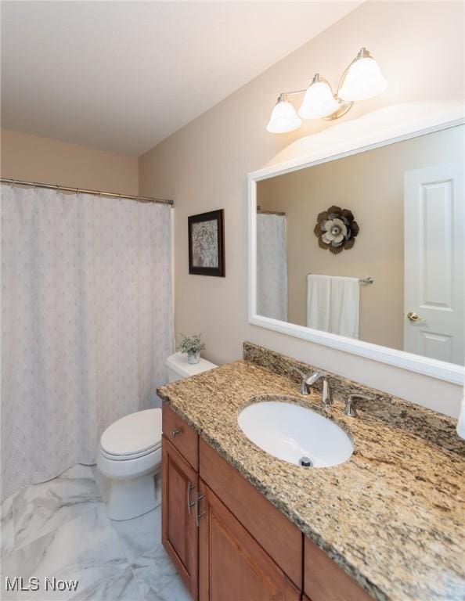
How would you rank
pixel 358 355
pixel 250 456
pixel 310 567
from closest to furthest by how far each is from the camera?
pixel 310 567
pixel 250 456
pixel 358 355

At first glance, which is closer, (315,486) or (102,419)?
(315,486)

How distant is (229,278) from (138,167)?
5.61 feet

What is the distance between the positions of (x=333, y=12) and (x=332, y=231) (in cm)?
79

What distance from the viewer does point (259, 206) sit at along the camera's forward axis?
58.6 inches

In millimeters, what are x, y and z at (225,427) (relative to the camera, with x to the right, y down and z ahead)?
(-24, 418, 956)

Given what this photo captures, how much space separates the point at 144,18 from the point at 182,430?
159 centimetres

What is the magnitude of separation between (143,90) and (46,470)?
92.5 inches

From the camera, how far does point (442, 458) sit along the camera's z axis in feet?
2.68

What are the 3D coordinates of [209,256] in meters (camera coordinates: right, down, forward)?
(-0.15, -0.28, 1.85)

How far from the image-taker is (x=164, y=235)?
224 centimetres

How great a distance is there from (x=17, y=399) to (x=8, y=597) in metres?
0.91

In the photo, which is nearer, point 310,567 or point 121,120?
point 310,567

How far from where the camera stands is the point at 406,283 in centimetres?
99

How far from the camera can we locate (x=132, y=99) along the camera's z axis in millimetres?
1685

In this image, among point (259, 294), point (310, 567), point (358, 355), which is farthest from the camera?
point (259, 294)

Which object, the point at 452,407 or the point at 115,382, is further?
the point at 115,382

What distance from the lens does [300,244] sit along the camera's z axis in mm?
1347

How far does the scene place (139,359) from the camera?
2.21 m

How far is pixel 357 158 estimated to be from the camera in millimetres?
1088

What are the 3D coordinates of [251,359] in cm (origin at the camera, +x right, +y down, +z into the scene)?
(10, 31, 154)

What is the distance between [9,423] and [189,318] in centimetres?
125

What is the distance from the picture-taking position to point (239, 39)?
1.22 metres
